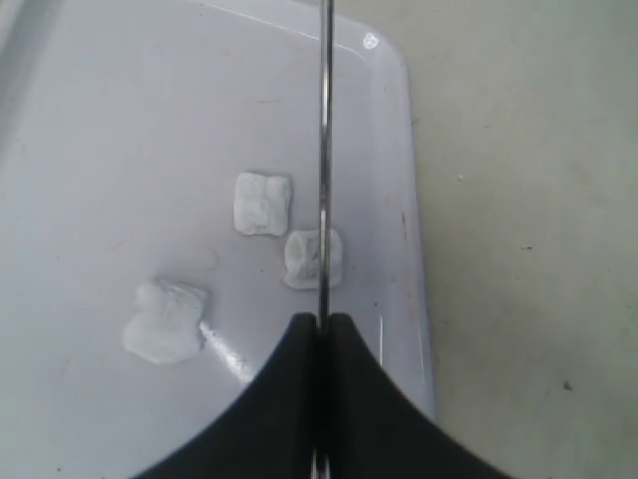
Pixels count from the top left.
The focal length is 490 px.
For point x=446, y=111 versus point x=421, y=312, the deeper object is point x=446, y=111.
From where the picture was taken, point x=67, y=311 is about 172 mm away.
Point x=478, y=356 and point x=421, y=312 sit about 36 mm from each other.
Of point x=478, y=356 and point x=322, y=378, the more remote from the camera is point x=478, y=356.
